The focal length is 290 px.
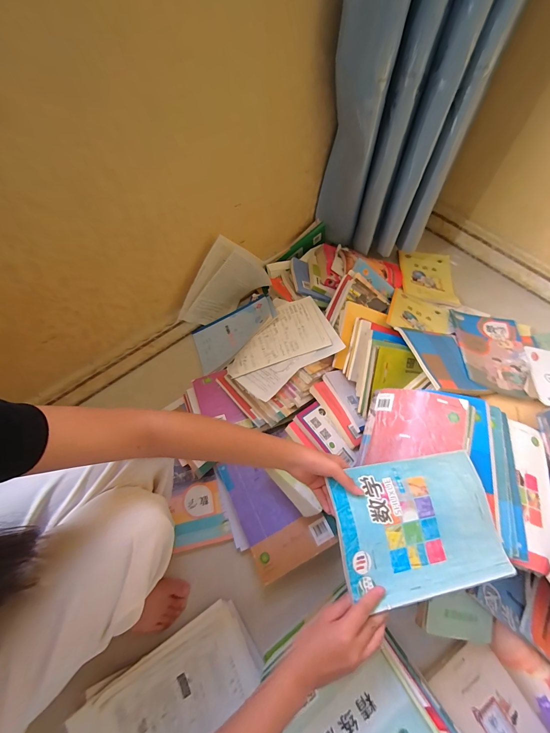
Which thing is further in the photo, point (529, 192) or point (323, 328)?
point (529, 192)

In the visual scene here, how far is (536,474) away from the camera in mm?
551

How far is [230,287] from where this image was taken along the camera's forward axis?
849 mm

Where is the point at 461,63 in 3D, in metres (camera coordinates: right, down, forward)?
(0.368, -0.596, 0.570)

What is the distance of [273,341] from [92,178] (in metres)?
0.47

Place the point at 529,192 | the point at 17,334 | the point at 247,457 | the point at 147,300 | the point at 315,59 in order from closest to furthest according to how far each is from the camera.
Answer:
the point at 247,457 < the point at 315,59 < the point at 17,334 < the point at 147,300 < the point at 529,192

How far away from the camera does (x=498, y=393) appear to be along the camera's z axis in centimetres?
73.2

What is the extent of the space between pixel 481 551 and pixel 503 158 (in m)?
1.01

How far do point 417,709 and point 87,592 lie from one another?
493 mm

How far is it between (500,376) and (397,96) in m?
0.69

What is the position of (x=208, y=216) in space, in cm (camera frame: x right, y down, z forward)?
(-16.5, -37.1, 71.6)

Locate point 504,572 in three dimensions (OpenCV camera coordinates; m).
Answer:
(0.340, 0.305, 0.428)

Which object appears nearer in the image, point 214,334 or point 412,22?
point 412,22

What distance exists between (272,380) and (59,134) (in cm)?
54.9

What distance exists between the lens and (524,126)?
758 mm

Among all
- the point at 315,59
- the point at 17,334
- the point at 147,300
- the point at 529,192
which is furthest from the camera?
the point at 529,192

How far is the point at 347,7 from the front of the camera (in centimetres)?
49.4

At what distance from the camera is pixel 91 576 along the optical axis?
29.3 centimetres

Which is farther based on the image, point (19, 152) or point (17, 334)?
point (17, 334)

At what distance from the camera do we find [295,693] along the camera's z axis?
12.77 inches

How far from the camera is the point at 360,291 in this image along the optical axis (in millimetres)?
761

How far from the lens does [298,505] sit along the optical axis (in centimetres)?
58.5

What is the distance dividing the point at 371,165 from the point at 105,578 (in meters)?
0.95
